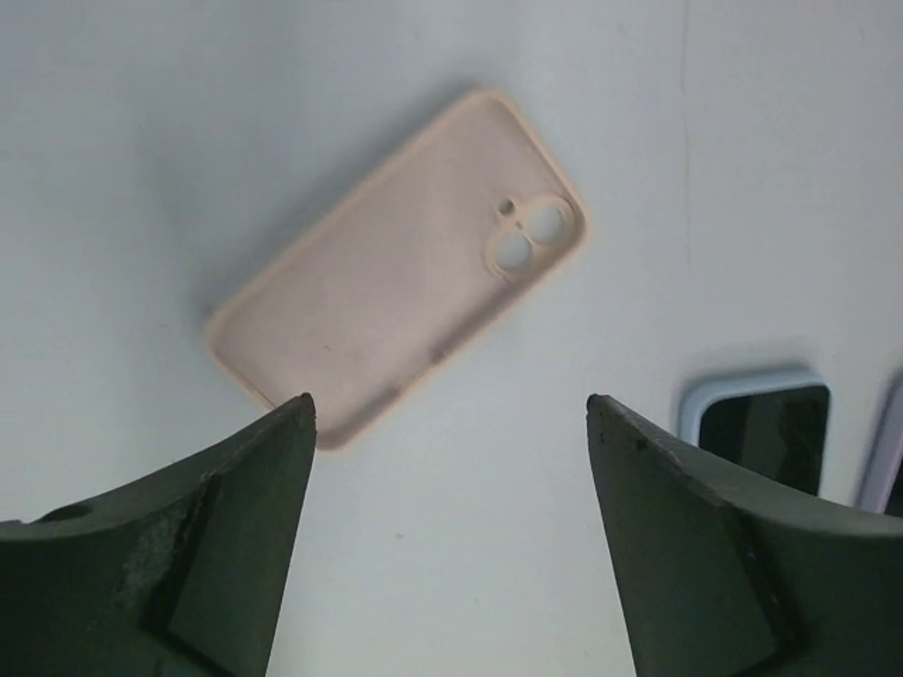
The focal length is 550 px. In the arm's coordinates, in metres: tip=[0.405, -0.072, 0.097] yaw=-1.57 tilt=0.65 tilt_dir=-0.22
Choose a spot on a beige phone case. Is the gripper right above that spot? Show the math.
Beige phone case: at (412, 264)
Going straight down, the gripper lands at: (418, 335)
Error right in the picture ≈ -0.001 m
Error up in the picture ≈ 0.030 m
Picture right, in the arm's axes = (cos(yaw), sin(yaw)) = (cos(-1.57), sin(-1.57)) = (0.001, -1.000)
Picture up, in the arm's axes = (-sin(yaw), cos(yaw)) = (1.000, 0.001)
Move = error right × picture right + error up × picture up = -0.001 × (0.001, -1.000) + 0.030 × (1.000, 0.001) = (0.030, 0.001) m
New position = tip + move = (0.405, -0.072) + (0.030, 0.001) = (0.435, -0.071) m
Length of the move = √(0.030² + 0.001²) = 0.030 m
Lined up (within 0.02 m)? 0.030 ≥ 0.02, so no
